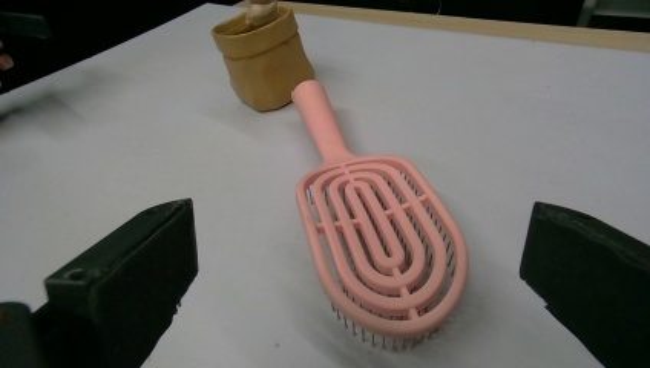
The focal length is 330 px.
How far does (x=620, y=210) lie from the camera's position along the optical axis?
18.4 centimetres

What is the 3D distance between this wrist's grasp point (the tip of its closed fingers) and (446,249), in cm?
8.1

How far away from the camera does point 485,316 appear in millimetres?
160

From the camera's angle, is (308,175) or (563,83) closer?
(308,175)

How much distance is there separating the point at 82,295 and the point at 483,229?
0.193 meters

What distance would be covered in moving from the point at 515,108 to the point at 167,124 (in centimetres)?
33.0

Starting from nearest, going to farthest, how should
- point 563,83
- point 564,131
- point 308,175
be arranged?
1. point 308,175
2. point 564,131
3. point 563,83

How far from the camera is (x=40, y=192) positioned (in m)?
0.309

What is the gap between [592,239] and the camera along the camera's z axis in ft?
0.227

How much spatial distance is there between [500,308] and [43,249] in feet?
1.035

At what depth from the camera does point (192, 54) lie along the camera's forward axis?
48.2 centimetres

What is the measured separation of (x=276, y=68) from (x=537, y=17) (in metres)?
1.510

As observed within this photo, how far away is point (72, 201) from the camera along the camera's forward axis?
0.949ft

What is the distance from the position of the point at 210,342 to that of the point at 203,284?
3.8 centimetres

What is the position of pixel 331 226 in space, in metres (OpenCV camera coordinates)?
(0.004, 0.022, 0.174)

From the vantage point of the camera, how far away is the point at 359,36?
0.417 meters

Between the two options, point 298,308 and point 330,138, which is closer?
point 298,308

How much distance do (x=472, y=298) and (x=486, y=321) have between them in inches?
0.48

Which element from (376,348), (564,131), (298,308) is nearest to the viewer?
(376,348)

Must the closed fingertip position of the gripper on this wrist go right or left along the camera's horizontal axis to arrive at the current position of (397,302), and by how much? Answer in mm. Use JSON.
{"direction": "right", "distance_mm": 23}

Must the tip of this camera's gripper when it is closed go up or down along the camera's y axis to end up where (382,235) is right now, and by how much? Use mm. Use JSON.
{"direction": "down", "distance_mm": 20}

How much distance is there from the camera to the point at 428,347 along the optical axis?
156 millimetres

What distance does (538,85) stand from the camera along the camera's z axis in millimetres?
281

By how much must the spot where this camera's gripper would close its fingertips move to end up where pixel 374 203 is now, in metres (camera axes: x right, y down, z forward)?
(0.019, 0.004, 0.071)

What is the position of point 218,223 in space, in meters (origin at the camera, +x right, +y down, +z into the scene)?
(-0.076, 0.028, 0.238)

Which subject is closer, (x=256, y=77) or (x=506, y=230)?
(x=506, y=230)

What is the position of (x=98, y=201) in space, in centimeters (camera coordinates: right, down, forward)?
(-19.2, 1.5, 28.2)
